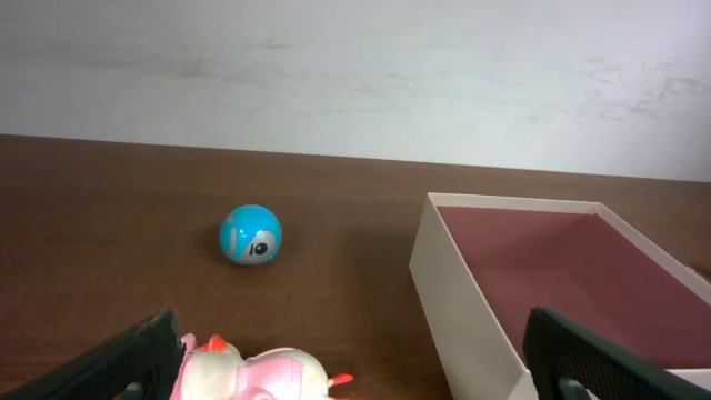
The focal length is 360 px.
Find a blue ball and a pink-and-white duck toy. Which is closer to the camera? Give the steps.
Blue ball: at (250, 229), depth ~ 33.2 cm
Pink-and-white duck toy: at (280, 376), depth ~ 21.0 cm
Comparison: 21.0 < 33.2
Closer: pink-and-white duck toy
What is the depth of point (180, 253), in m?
0.364
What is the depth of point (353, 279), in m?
0.366
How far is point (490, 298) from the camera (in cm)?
36.6
